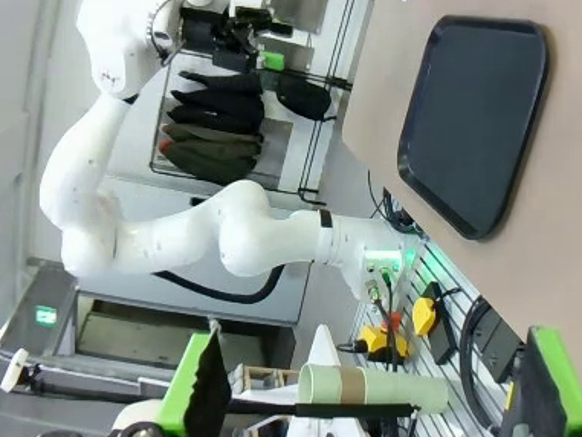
[INFO] camera depth of the spot at pixel (148,35): 76 cm
[INFO] camera depth of the spot at pixel (350,280): 118 cm
[INFO] camera depth of the spot at pixel (12,19): 327 cm
[INFO] camera depth of the spot at pixel (16,317): 449 cm
[INFO] camera depth of the spot at pixel (301,424): 152 cm
